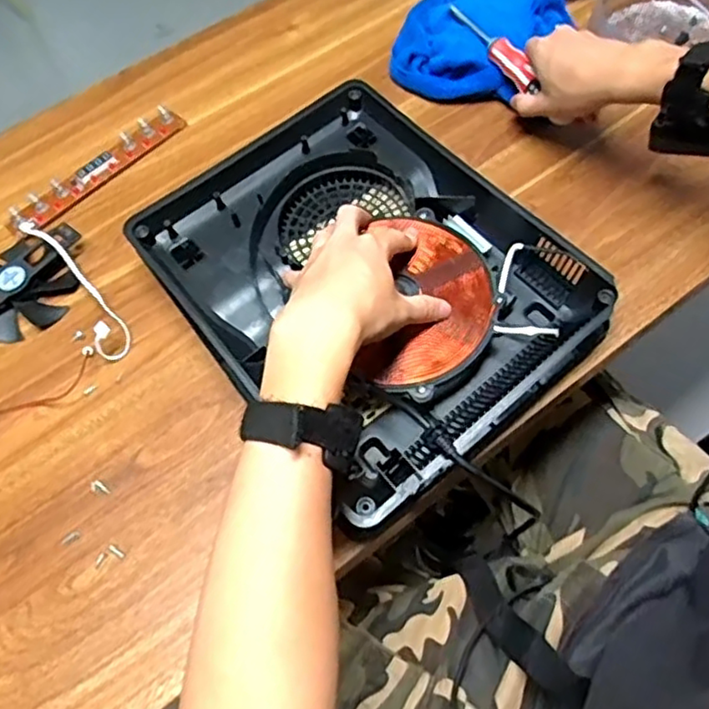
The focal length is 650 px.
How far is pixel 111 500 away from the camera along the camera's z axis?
52.8cm

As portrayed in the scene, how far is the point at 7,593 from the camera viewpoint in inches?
19.93

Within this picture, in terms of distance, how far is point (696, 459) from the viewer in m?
0.666

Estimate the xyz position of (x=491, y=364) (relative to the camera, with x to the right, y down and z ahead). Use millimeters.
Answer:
(111, 6, 525)

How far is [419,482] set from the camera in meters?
0.457

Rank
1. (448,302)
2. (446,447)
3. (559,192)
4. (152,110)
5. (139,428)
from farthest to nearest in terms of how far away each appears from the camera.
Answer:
(152,110) → (559,192) → (139,428) → (448,302) → (446,447)

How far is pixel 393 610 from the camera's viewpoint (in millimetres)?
621

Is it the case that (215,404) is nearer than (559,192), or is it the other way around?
(215,404)

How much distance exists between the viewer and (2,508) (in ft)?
1.750

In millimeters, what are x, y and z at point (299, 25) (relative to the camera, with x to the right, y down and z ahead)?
(-66, -401, 759)

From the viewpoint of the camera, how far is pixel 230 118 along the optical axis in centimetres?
69.3

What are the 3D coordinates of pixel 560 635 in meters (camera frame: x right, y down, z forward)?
(0.177, 0.236, 0.577)

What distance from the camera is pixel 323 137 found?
0.629 m

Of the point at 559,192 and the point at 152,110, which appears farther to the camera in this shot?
the point at 152,110

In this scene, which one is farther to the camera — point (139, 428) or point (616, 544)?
point (616, 544)

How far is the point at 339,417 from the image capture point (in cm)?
37.4

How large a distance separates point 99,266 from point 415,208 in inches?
12.01

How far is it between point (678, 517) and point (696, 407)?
799 millimetres

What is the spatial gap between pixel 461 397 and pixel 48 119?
573 mm

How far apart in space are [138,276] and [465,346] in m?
0.317

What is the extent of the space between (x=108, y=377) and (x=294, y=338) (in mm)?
255

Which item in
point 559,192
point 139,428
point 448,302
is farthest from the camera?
point 559,192

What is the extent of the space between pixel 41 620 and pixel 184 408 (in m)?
0.178
